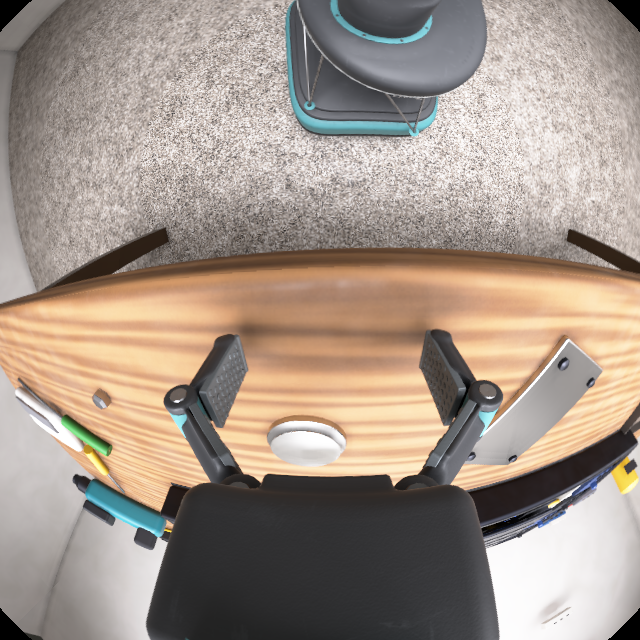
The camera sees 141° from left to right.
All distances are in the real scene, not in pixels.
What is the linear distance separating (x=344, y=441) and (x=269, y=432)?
6.2 centimetres

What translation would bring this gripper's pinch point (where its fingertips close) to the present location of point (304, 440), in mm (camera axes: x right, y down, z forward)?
(-19, 77, 51)

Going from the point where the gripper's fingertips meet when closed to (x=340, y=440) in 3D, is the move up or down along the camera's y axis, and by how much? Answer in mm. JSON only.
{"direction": "down", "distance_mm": 81}

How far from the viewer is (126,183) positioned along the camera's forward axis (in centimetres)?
73.5

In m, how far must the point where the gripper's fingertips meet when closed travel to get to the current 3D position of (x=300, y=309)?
0.03

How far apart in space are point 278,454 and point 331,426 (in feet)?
0.19

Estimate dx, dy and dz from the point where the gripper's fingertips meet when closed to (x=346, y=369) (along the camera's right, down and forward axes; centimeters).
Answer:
(1.0, 1.5, 2.8)

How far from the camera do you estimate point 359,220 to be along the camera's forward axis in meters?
0.81

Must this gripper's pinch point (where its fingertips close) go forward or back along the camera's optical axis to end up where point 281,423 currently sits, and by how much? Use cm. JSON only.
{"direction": "forward", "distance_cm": 5.3}

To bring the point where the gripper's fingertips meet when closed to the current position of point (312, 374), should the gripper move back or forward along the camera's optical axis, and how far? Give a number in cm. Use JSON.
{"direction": "forward", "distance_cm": 3.2}

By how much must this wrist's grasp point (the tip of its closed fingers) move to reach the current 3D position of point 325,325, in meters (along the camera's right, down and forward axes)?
(-0.003, -0.013, 0.012)

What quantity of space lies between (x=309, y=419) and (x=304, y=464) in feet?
0.20

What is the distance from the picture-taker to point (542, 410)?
0.18 metres

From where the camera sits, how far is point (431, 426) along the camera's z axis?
7.64 inches

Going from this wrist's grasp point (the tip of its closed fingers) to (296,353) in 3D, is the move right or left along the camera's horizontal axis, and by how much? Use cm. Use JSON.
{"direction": "left", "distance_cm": 2.1}

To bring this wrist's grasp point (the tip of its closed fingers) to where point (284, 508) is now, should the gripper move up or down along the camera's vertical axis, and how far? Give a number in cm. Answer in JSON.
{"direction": "down", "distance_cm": 2.3}

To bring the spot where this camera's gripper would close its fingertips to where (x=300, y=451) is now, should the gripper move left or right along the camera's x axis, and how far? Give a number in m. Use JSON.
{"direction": "left", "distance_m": 0.023}

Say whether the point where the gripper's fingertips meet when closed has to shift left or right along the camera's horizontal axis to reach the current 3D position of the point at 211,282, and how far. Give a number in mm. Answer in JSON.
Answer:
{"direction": "left", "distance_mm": 69}

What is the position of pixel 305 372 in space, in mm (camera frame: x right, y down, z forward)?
(-9, 34, 166)

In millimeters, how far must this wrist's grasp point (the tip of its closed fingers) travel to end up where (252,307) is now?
51
